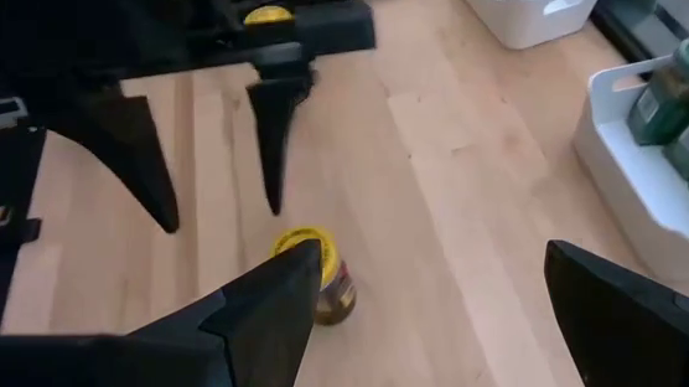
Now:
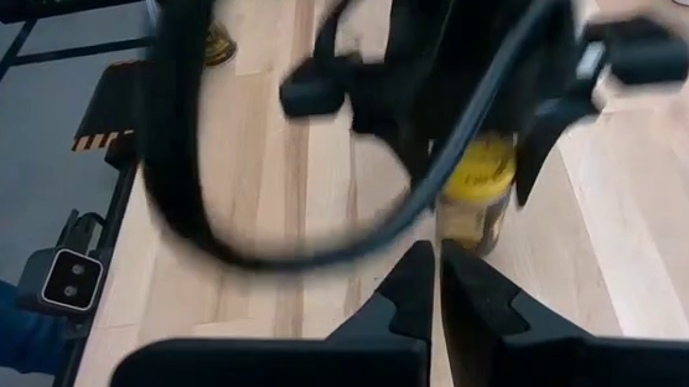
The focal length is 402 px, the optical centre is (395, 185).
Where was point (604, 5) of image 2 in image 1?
[448, 53]
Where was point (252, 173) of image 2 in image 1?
[143, 245]
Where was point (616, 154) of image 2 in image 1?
[464, 183]
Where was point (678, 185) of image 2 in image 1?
[513, 203]
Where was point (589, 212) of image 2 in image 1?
[445, 237]
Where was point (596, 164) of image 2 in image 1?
[449, 194]
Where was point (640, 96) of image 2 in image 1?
[481, 130]
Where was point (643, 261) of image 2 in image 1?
[489, 272]
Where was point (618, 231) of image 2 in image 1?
[469, 250]
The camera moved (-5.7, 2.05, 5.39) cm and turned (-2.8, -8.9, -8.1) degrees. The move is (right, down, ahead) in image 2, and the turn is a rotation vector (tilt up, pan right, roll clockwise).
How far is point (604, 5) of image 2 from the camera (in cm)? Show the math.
Same point in image 1: (448, 53)
Lens distortion: small
With the camera's turn undone = (448, 53) rotated by (2.8, 8.9, 8.1) degrees = (536, 39)
Parallax in x = 536 − 604 = -68 px
Pixels from centre = 536 − 395 = 141 px
Depth = (focal length × move right − pixels from centre × move ahead) / parallax = (402 × (-5.7) − 141 × 5.39) / (-68) = (-2291.4 − 759.99) / (-68) = -3051.39 / (-68) = 44.9 cm
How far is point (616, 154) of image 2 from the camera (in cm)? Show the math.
Same point in image 1: (464, 183)
Lens distortion: small
With the camera's turn undone = (464, 183) rotated by (2.8, 8.9, 8.1) degrees = (531, 178)
Parallax in x = 531 − 616 = -85 px
Pixels from centre = 531 − 395 = 136 px
Depth = (focal length × move right − pixels from centre × move ahead) / parallax = (402 × (-5.7) − 136 × 5.39) / (-85) = (-2291.4 − 733.04) / (-85) = -3024.44 / (-85) = 35.6 cm
